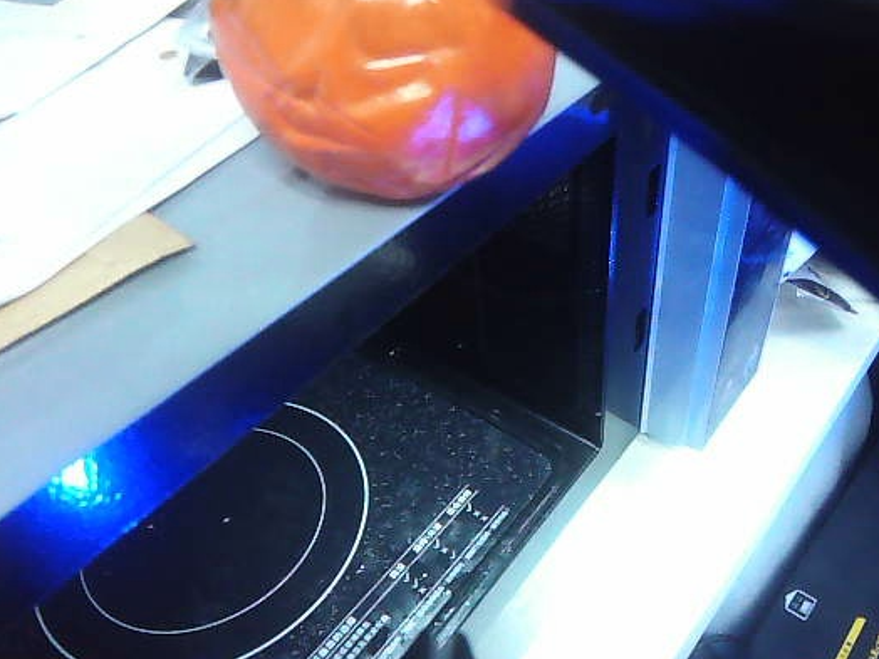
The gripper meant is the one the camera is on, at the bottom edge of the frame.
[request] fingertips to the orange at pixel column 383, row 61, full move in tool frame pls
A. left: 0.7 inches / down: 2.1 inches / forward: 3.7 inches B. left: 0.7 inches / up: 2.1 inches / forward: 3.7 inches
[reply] B.
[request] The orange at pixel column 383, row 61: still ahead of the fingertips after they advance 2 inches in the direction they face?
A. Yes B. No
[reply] A.
